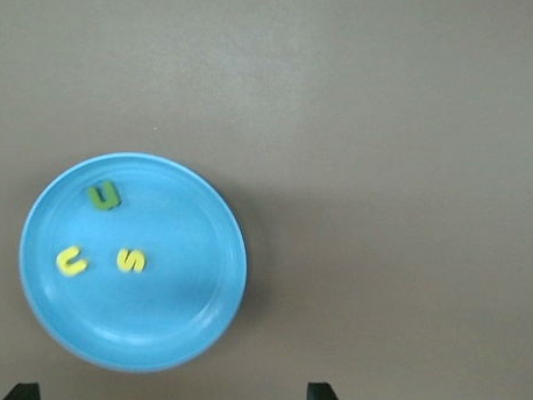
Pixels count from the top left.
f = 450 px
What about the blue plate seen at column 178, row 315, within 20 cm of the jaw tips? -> no
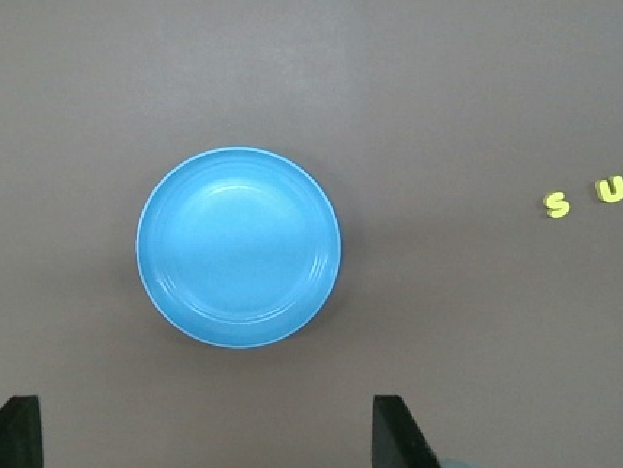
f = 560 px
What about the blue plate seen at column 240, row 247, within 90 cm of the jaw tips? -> yes
